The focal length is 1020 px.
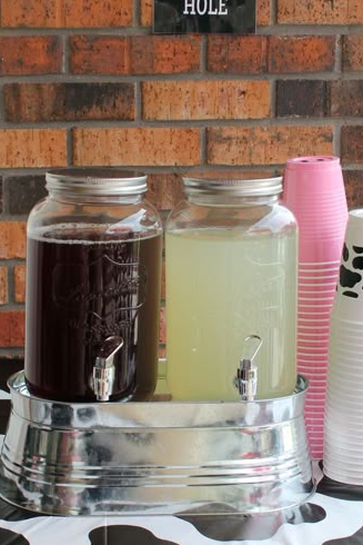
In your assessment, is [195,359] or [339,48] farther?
[339,48]

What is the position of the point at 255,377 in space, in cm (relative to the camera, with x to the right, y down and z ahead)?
(8, 11, 108)

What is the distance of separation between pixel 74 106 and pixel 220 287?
871 mm

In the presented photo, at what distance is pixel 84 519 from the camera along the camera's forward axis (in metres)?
1.04

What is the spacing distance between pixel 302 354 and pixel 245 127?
2.47 ft

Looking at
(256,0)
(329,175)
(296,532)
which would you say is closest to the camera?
(296,532)

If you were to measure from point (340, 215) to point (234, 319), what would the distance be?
0.21 meters

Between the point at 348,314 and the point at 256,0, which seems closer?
the point at 348,314

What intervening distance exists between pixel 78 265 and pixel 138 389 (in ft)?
0.56

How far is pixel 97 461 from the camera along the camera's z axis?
1059mm

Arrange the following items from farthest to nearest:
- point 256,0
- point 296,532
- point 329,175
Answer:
point 256,0
point 329,175
point 296,532

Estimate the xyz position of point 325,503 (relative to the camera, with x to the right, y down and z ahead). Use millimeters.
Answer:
(155, 247, 1090)

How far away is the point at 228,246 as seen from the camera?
42.9 inches

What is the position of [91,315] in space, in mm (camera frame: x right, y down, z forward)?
(-95, 45, 1081)

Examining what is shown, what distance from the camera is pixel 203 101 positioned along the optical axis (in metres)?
1.88

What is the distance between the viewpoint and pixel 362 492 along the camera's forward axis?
3.68 ft

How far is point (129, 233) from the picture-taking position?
3.61 feet

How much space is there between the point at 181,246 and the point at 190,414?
0.18m

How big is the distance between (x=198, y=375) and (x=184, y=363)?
2 centimetres

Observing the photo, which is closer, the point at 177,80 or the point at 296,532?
the point at 296,532

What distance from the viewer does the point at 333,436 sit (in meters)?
1.15

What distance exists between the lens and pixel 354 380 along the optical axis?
111cm

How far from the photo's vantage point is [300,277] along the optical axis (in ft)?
4.00
